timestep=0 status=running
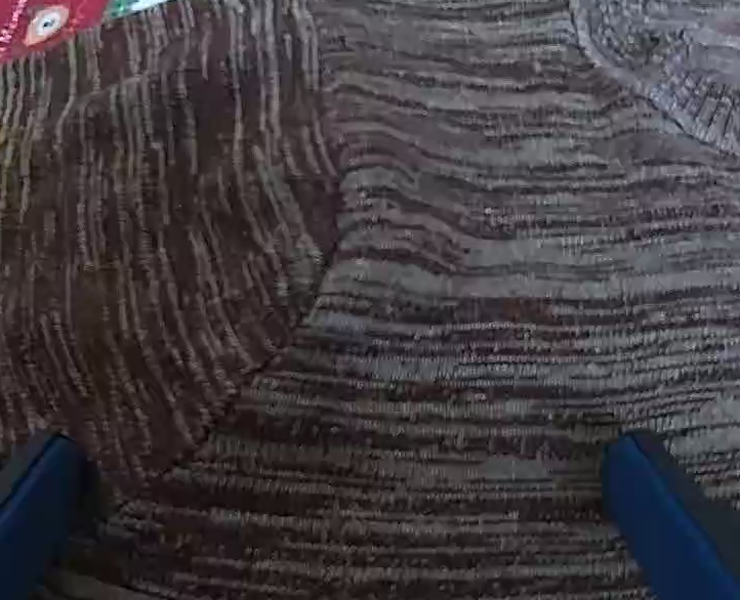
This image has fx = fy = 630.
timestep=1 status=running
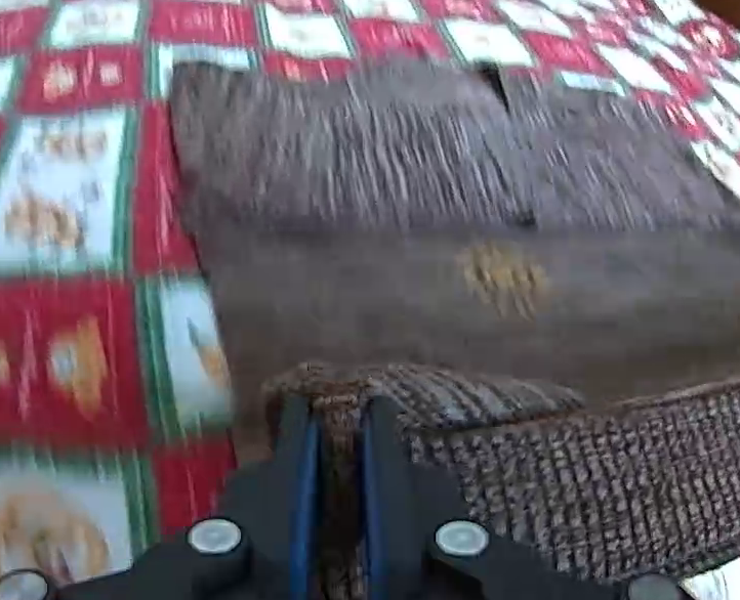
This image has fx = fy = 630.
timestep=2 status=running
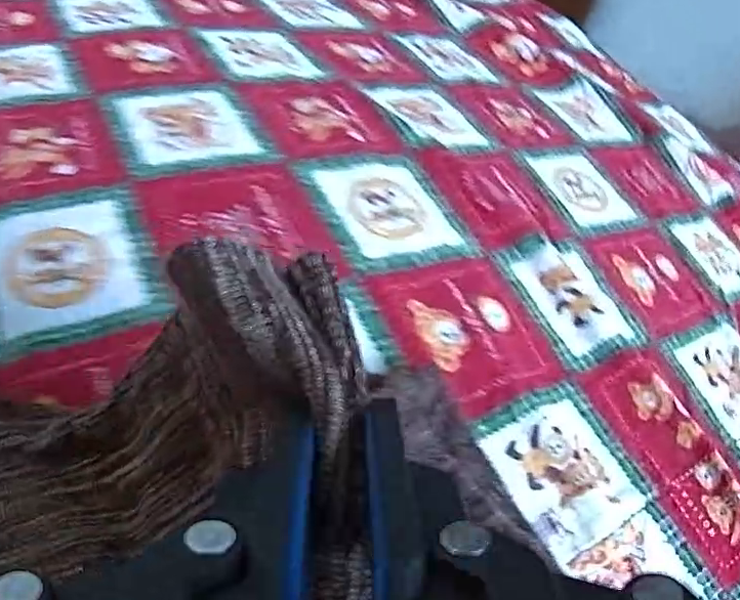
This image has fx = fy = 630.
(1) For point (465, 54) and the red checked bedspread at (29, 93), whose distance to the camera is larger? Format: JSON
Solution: {"answer": "point (465, 54)"}
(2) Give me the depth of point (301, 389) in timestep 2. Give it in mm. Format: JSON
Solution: {"answer_mm": 127}
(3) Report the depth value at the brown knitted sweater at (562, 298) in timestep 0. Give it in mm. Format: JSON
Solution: {"answer_mm": 119}
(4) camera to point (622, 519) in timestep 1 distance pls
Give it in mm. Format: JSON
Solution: {"answer_mm": 121}
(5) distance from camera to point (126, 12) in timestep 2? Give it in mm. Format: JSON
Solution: {"answer_mm": 456}
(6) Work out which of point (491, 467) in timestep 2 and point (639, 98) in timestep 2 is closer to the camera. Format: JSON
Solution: {"answer": "point (491, 467) in timestep 2"}
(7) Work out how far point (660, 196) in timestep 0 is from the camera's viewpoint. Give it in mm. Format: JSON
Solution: {"answer_mm": 132}
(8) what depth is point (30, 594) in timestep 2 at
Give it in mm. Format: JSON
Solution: {"answer_mm": 63}
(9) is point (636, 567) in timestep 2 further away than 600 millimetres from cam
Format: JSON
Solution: {"answer": false}
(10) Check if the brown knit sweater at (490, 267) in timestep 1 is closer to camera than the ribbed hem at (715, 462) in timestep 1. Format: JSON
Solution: {"answer": false}
